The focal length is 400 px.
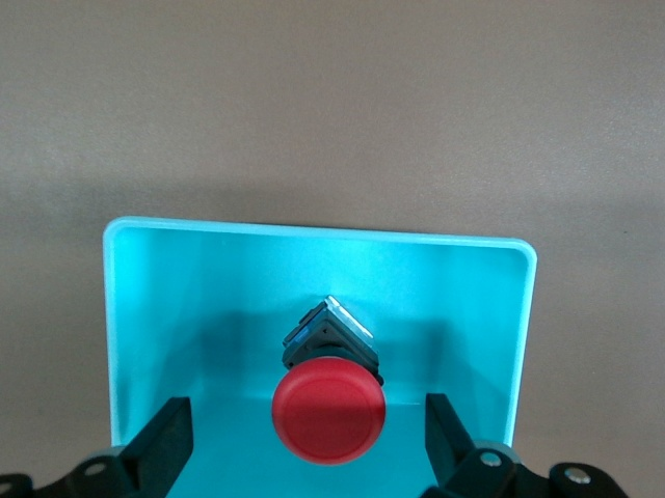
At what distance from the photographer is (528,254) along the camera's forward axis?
0.132m

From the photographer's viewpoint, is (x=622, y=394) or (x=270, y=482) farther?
(x=622, y=394)

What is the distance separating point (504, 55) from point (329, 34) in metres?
0.082

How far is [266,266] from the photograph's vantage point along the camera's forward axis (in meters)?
0.202

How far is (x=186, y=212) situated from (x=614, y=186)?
21.1 centimetres

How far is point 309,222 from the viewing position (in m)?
0.199

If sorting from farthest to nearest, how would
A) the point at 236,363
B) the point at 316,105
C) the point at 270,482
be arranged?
1. the point at 236,363
2. the point at 316,105
3. the point at 270,482

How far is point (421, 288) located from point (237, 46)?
0.146 meters

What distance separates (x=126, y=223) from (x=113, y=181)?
0.263 feet

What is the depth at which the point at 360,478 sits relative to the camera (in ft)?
0.559

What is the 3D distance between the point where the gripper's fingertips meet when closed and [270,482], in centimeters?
3.7

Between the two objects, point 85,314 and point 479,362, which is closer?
point 479,362

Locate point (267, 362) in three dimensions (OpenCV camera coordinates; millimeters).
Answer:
(-36, 57, 211)

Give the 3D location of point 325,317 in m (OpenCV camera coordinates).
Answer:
(-0.004, 0.027, 0.171)

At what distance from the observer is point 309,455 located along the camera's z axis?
0.136m

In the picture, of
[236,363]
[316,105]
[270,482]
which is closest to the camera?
[270,482]

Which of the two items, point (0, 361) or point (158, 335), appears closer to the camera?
point (158, 335)

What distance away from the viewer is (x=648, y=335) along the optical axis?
209 mm

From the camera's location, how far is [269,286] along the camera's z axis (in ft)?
0.670

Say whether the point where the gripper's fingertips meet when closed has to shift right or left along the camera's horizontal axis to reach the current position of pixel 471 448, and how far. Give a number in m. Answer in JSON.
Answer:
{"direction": "right", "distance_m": 0.049}

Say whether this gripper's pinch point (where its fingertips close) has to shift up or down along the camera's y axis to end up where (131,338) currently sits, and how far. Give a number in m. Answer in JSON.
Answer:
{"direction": "up", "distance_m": 0.031}

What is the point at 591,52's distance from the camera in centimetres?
18.7

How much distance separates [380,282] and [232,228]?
3.67 inches

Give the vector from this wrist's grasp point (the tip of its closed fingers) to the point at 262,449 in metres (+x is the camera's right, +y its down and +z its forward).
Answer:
(-0.023, 0.027, 0.018)

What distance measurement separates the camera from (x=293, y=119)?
19.1 centimetres

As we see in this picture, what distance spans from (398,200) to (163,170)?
11.5 cm

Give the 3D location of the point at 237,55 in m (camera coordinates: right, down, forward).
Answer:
(-0.046, -0.092, 0.187)
